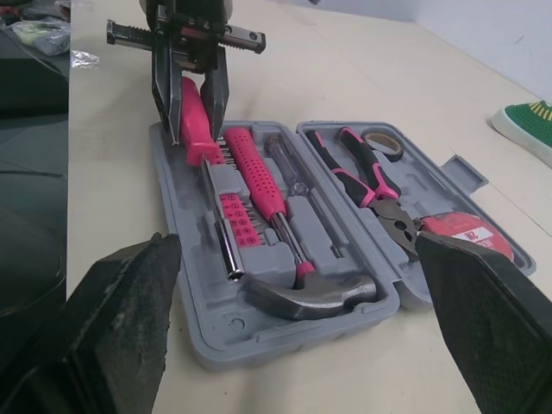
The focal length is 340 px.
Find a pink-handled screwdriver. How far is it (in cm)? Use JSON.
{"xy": [267, 197], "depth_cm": 23.3}
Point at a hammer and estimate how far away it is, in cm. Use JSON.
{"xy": [315, 297], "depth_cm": 17.8}
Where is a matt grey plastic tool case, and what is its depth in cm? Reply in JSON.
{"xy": [341, 236], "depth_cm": 21.7}
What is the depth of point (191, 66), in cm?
25.3
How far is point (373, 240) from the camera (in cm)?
21.9
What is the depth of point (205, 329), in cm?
15.9
